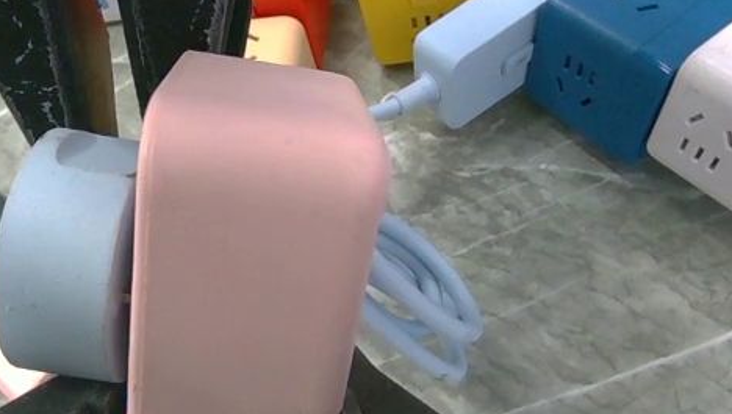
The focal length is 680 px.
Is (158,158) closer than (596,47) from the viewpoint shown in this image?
Yes

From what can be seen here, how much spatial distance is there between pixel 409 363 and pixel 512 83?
0.447 feet

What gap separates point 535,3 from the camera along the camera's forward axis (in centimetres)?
30.4

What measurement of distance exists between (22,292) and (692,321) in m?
0.27

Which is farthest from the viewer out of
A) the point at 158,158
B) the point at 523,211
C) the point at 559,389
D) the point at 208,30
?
the point at 523,211

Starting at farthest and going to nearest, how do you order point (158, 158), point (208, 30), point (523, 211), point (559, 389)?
point (523, 211), point (559, 389), point (208, 30), point (158, 158)

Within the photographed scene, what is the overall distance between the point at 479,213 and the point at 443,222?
17 millimetres

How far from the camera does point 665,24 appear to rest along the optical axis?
11.04 inches

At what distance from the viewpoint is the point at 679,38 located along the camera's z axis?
276 millimetres

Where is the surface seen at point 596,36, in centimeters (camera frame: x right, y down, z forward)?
(8.8, -6.6, 28.6)

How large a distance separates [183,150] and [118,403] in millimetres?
41

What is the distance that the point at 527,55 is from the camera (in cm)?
31.7

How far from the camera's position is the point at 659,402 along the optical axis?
10.93 inches

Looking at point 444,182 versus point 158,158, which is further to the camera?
point 444,182

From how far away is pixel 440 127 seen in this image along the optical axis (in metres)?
0.35

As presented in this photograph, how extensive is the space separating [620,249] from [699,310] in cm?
3.8

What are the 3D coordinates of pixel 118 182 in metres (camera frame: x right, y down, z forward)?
(-0.033, -0.003, 0.087)

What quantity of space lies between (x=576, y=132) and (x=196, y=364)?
0.29 m

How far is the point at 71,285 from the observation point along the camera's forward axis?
0.269 ft

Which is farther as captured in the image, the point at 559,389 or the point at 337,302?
the point at 559,389

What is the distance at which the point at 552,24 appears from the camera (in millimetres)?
300

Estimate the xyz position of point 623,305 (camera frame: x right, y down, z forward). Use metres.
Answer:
(0.104, 0.041, 0.297)

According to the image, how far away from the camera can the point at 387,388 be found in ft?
0.32
